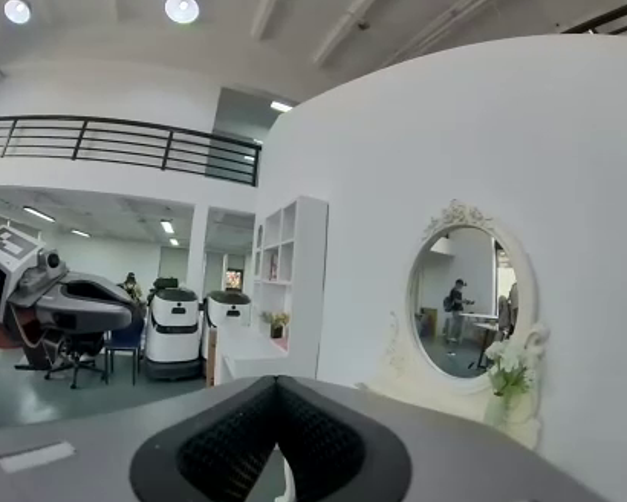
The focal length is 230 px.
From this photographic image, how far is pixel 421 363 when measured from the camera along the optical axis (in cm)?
90.7

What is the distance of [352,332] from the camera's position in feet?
4.581

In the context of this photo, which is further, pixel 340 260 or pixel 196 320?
pixel 196 320

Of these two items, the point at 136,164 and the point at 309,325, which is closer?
the point at 309,325

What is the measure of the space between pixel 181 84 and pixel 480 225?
5433 mm

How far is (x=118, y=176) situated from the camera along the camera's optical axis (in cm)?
287.3

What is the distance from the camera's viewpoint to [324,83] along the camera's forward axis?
15.785 ft

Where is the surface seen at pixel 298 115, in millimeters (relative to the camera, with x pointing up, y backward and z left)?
(1674, -2634, 143)

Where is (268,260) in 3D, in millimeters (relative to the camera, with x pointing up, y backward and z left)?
(-100, -2271, 449)

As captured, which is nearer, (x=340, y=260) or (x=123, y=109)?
(x=340, y=260)

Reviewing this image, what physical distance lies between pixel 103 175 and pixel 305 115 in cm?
330.8

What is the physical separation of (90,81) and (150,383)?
18.237ft

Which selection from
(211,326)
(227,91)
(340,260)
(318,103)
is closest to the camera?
(340,260)

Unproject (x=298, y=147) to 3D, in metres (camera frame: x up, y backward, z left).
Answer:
(1.170, -2.497, 0.144)

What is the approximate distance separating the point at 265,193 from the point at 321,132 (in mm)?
1616

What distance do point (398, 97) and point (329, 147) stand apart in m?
0.770

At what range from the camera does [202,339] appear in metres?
2.685

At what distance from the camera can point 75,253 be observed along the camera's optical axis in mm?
4907

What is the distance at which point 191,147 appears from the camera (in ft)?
11.972

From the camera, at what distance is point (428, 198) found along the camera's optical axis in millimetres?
1029

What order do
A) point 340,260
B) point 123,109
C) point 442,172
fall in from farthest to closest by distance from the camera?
1. point 123,109
2. point 340,260
3. point 442,172

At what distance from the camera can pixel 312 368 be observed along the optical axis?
1671mm

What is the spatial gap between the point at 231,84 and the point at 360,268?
4.686 m
